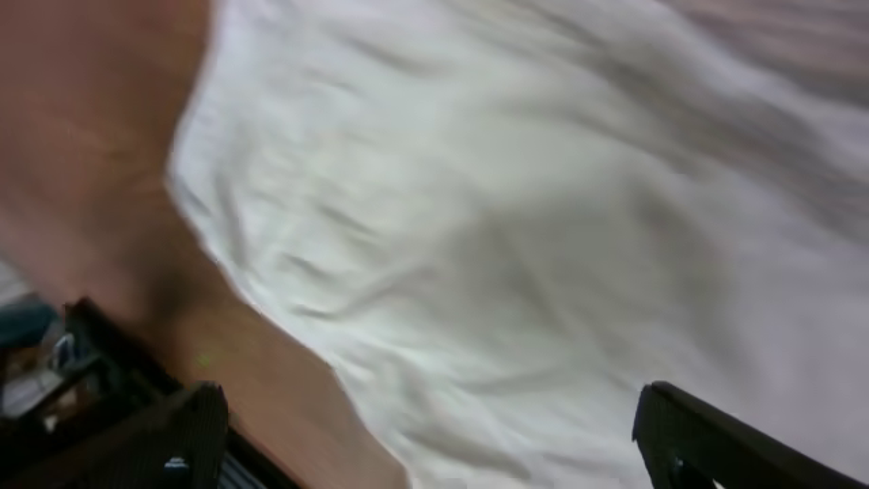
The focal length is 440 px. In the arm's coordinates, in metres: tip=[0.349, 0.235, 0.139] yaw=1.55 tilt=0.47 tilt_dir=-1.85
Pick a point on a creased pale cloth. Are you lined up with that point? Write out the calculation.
Creased pale cloth: pixel (516, 219)
Going straight down, the gripper lands at: (555, 239)
Gap right in the image ≈ -0.018 m
Gap up in the image ≈ 0.008 m
Image right, in the arm's axes = (cos(yaw), sin(yaw)) = (cos(1.55), sin(1.55)) = (0.021, 1.000)
Image up, in the arm's axes = (-sin(yaw), cos(yaw)) = (-1.000, 0.021)
Move = gap right × image right + gap up × image up = -0.018 × (0.021, 1.000) + 0.008 × (-1.000, 0.021) = (-0.008, -0.018) m
New position = tip + move = (0.349, 0.235) + (-0.008, -0.018) = (0.341, 0.217) m
Distance to move = √((-0.008)² + (-0.018)²) = 0.01970 m
Lined up (within 0.02 m)? 0.01970 < 0.02, so yes
